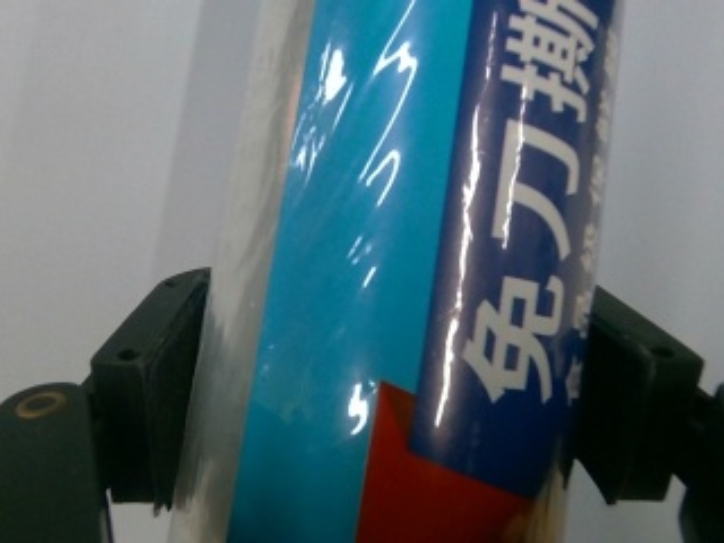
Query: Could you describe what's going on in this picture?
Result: Two dark gripper jaws are on either side of a long, rounded package in glossy wrapping. The package has light blue, navy and red areas, with large white Chinese characters running along the navy part. Behind it is a plain, pale surface.
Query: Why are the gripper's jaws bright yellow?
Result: They aren't yellow; they're black.
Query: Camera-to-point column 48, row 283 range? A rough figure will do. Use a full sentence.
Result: Point column 48, row 283 has a depth from the camera of 11 centimeters.
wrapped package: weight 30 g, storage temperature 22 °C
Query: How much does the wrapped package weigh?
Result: The wrapped package weighs 30 g.
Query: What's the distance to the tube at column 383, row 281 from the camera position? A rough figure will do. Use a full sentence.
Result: From where the picture was taken, the tube at column 383, row 281 is about 5 centimeters away.
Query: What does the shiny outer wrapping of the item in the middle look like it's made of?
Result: Clear plastic film
